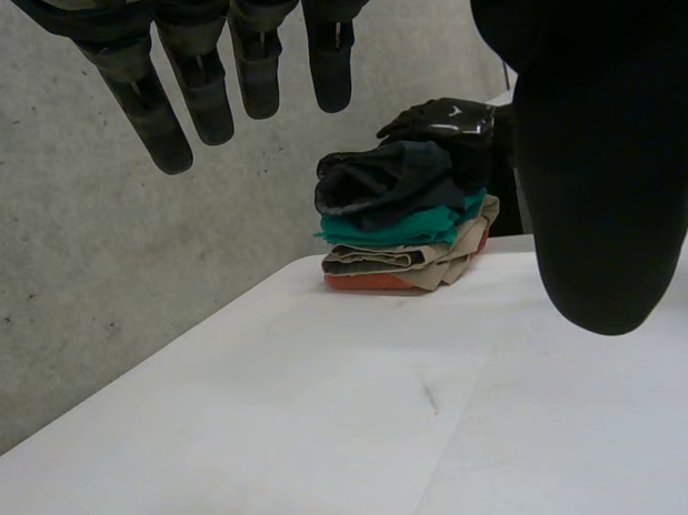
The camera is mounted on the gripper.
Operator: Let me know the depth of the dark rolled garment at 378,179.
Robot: 58.3 cm
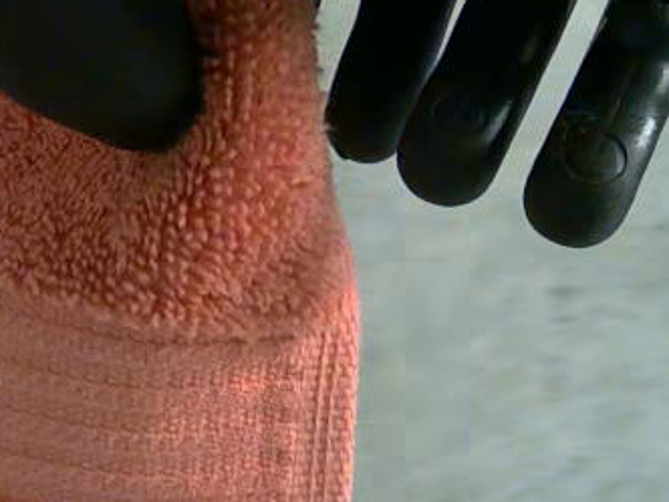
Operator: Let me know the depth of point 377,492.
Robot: 62.7 cm
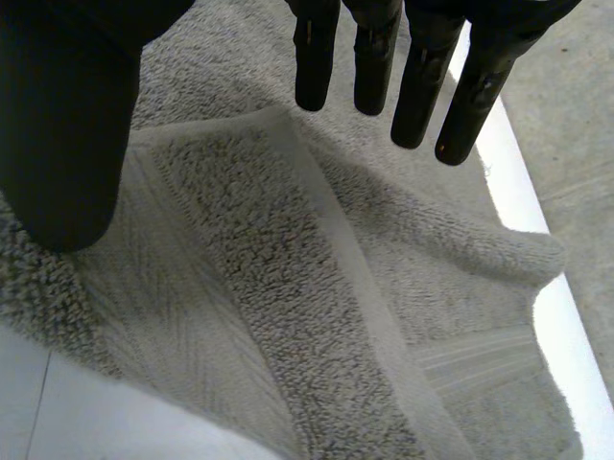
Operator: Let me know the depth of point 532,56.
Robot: 59.1 cm
